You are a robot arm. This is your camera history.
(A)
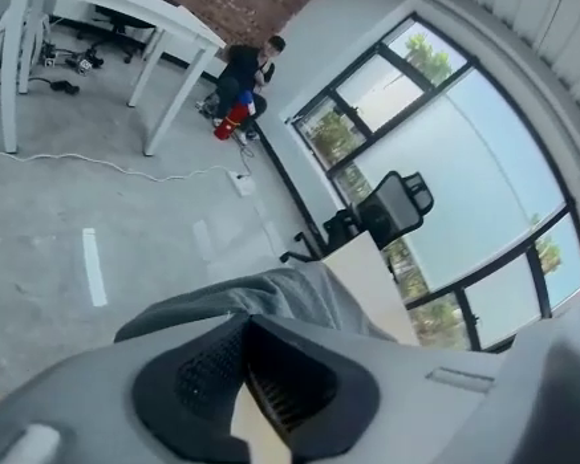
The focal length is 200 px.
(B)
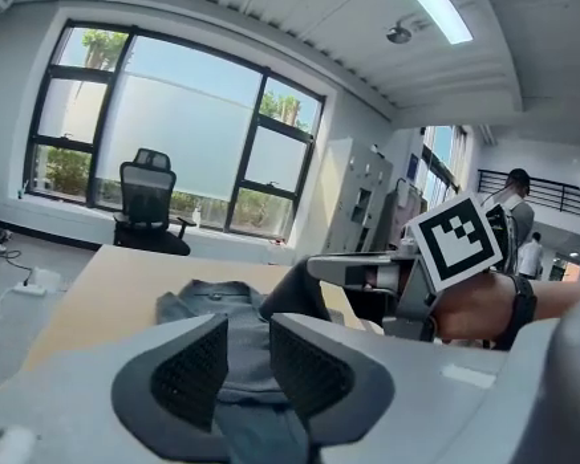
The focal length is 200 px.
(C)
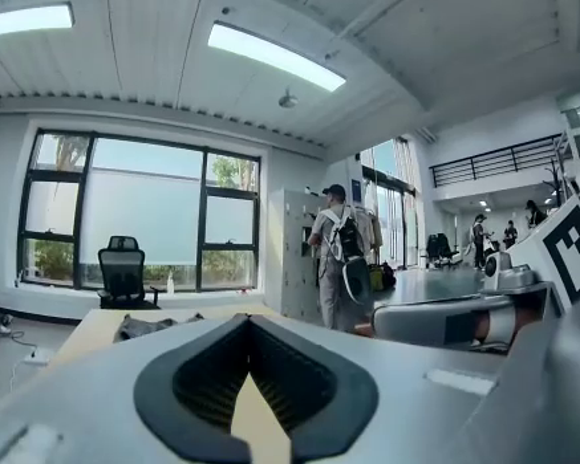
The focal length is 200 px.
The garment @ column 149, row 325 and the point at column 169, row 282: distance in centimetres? 193 cm.
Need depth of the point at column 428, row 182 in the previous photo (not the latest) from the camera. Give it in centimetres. 444 cm.
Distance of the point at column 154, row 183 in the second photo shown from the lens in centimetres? 141 cm.
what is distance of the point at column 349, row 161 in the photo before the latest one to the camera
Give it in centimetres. 210 cm.
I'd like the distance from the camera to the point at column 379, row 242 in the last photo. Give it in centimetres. 368 cm.
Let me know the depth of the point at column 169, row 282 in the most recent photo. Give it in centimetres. 230 cm.
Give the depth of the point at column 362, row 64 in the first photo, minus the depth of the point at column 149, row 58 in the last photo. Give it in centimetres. 73 cm.
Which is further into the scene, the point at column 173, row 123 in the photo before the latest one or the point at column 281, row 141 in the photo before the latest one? The point at column 281, row 141 in the photo before the latest one.
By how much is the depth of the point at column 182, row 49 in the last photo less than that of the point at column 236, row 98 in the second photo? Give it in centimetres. 79 cm.
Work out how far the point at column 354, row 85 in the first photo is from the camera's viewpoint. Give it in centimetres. 202 cm.
